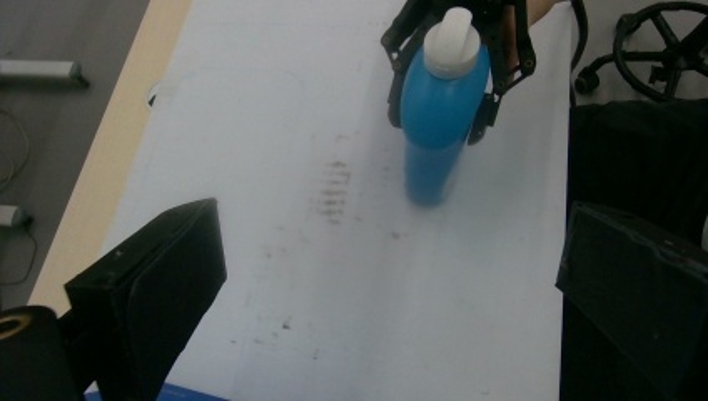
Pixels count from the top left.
Distance of the spot at (500, 244) from the lens? Use a full sentence.

The spot at (500, 244) is at a depth of 0.35m.

The spot at (301, 251): less than 0.64m from camera? Reply YES or NO.

YES

How far from the camera would you say the spot at (356, 243) is? Use a full sentence.

In camera coordinates, the spot at (356, 243) has a depth of 0.38m.

Give me the difference in range between the spot at (22, 226) and the spot at (349, 358), the first being farther. Use a full sentence.

The extra depth of the spot at (22, 226) over the spot at (349, 358) is 0.92m.

What's the distance to the spot at (386, 368) from the camera position? Use a full sentence.

From where the picture was taken, the spot at (386, 368) is about 0.34m away.

Would the spot at (667, 187) be more than 1m from the camera in this shot? Reply YES or NO.

NO

